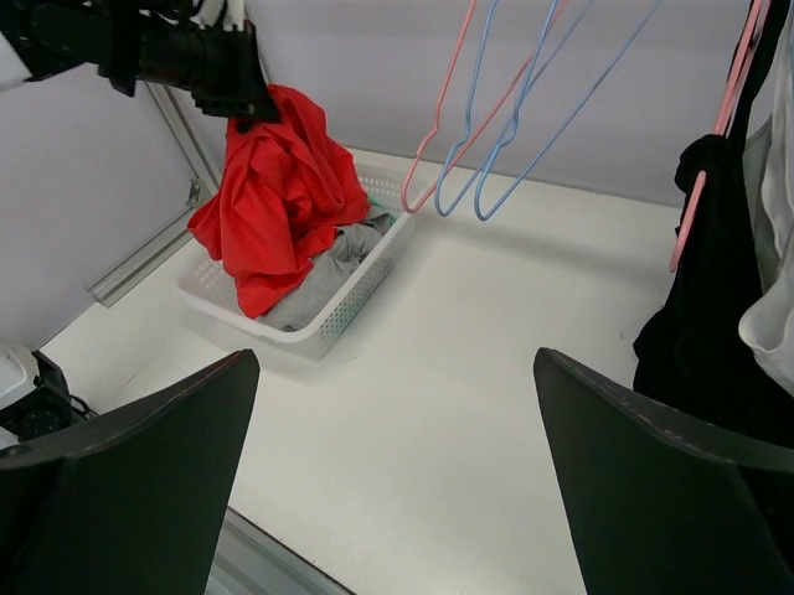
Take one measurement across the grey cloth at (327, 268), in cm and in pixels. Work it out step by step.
True size ≈ 5.1 cm
Edge pixels: (315, 258), (344, 283)
Apparent size = √((344 − 315)² + (283 − 258)²) = 38 px
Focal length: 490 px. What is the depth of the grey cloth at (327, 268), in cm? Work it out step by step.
Distance from the camera = focal length × true size / apparent size = 490 × 5.1 / 38 = 65.8 cm
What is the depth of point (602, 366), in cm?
60.1
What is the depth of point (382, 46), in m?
0.877
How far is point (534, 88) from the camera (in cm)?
78.7
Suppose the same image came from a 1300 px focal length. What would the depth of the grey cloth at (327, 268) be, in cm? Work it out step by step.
Distance from the camera = focal length × true size / apparent size = 1300 × 5.1 / 38 = 174.5 cm
